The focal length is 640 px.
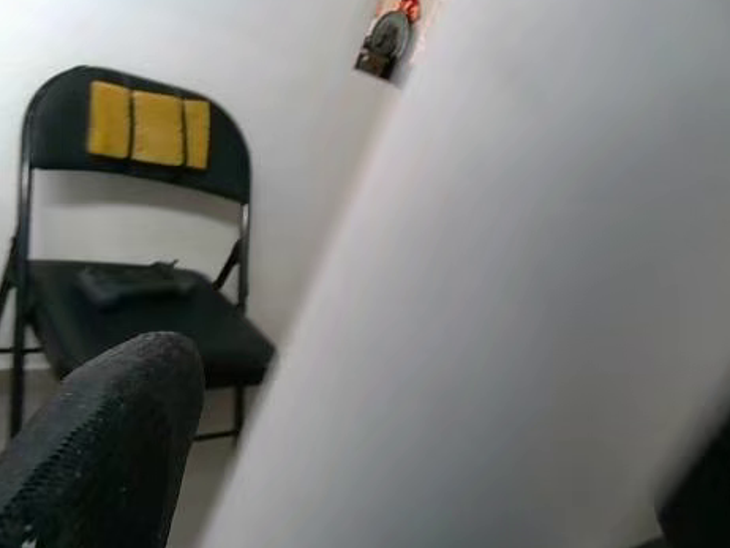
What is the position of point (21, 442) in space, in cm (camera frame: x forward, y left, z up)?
(6.7, 3.7, -1.8)

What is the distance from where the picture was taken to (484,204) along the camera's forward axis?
0.200 feet

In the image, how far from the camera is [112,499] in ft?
0.227

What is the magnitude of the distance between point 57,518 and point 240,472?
2.3 centimetres

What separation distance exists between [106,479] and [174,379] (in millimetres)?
23

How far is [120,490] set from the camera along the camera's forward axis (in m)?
0.071

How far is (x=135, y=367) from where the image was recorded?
0.272 feet

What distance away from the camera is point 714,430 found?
0.071 m

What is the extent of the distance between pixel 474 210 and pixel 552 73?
1.4 cm

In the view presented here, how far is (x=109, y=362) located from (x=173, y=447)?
1.5cm

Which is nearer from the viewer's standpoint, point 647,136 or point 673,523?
point 647,136

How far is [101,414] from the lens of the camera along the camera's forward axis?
0.071 m

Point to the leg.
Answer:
(509,297)

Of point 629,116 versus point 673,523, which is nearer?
point 629,116

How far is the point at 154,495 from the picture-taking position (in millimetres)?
80

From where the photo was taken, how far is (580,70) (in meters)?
0.057

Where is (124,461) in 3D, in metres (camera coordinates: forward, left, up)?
(0.072, 0.027, -0.021)
